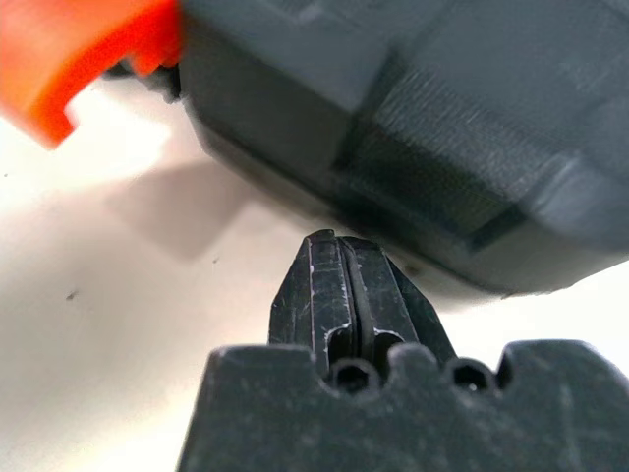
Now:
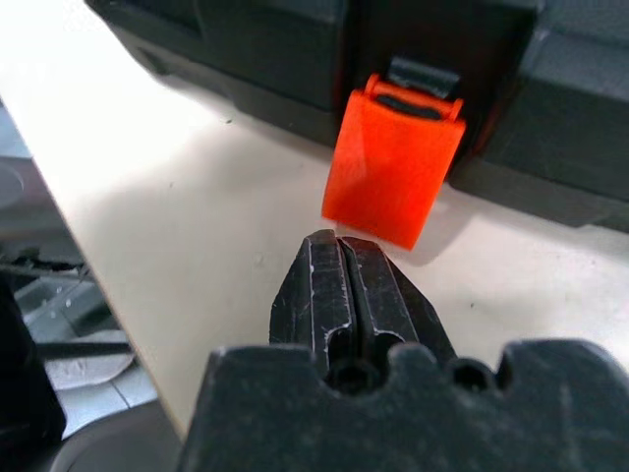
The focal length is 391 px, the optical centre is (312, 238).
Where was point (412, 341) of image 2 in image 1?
on the gripper
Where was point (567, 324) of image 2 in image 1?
hidden
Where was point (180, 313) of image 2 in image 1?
out of view
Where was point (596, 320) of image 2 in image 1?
hidden
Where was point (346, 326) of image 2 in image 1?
on the gripper
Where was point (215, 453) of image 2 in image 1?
on the gripper
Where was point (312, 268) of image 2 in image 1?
on the gripper
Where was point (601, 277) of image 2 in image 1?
hidden
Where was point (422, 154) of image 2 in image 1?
moved
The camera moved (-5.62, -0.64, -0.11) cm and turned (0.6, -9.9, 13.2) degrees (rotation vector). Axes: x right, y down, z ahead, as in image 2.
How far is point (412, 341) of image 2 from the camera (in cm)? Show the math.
In image 1: it moves with the camera, so can't triangulate
Depth ≈ 6.2 cm
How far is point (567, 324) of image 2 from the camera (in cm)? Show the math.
In image 1: hidden, so can't triangulate
Depth ≈ 11.0 cm
